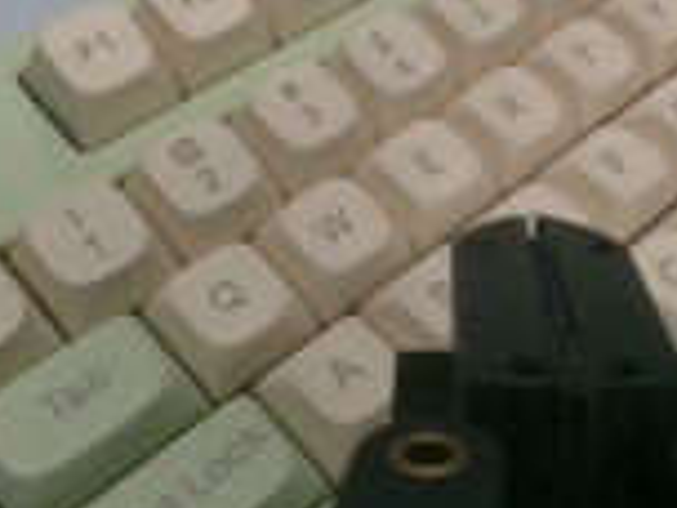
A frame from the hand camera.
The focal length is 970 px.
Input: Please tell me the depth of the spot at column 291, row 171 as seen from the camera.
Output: around 0.145 m
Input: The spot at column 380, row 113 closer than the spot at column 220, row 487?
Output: no
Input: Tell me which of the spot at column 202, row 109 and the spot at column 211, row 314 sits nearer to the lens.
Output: the spot at column 211, row 314
